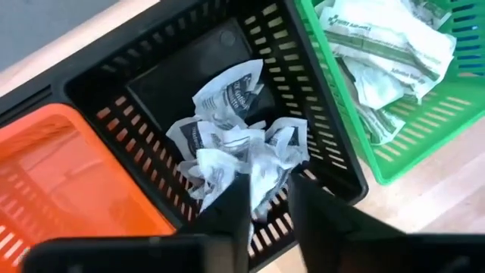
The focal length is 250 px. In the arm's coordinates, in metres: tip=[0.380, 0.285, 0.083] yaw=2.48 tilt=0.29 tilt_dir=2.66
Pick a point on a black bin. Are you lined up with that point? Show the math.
Black bin: at (220, 90)
Going straight down, the gripper lands at: (249, 160)
Error right in the image ≈ -0.007 m
Error up in the image ≈ 0.034 m
Image right, in the arm's axes = (cos(yaw), sin(yaw)) = (cos(2.48), sin(2.48)) = (-0.789, 0.614)
Image up, in the arm's axes = (-sin(yaw), cos(yaw)) = (-0.614, -0.789)
Move = error right × image right + error up × image up = -0.007 × (-0.789, 0.614) + 0.034 × (-0.614, -0.789) = (-0.015, -0.031) m
New position = tip + move = (0.380, 0.285) + (-0.015, -0.031) = (0.365, 0.254) m
Distance to move = √((-0.015)² + (-0.031)²) = 0.034 m
Lined up (within 0.02 m)? 0.034 ≥ 0.02, so no
